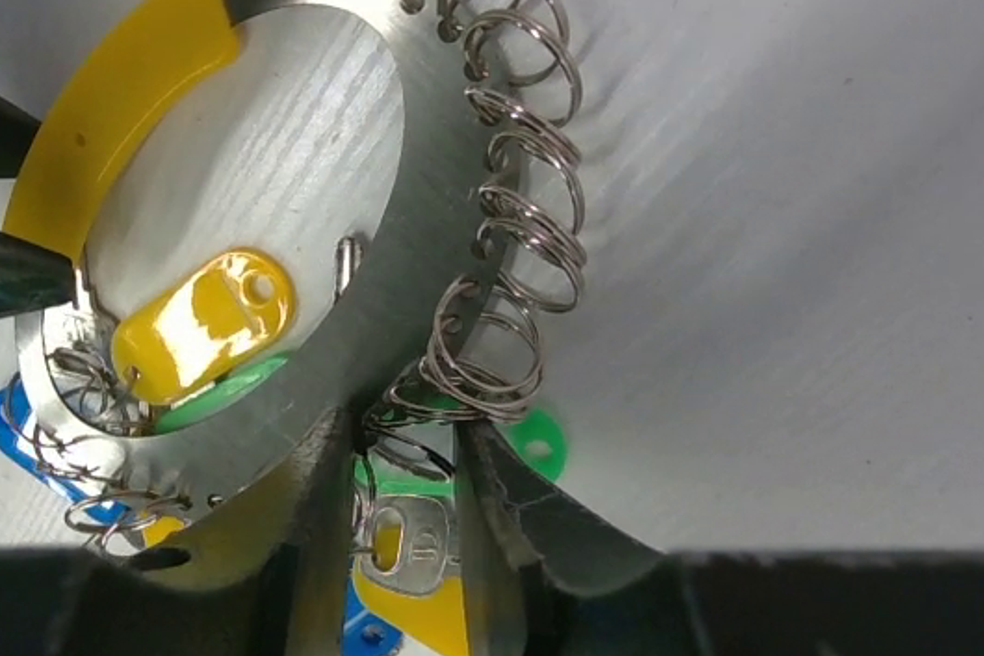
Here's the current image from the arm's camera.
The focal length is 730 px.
Tell me the width of the yellow tag located at (231, 307) in the real world. In millimetres, please. No need to be exact. ~21 millimeters
